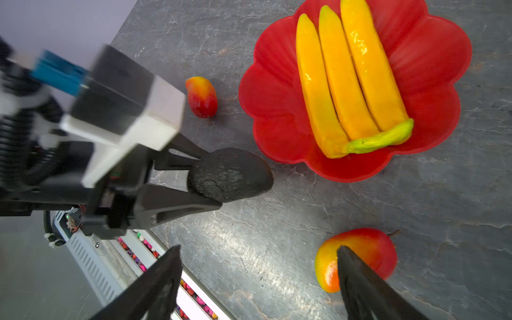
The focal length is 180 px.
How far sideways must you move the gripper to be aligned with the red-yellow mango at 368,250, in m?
right by 0.107 m

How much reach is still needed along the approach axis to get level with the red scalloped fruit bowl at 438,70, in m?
0.151 m

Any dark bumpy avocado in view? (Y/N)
Y

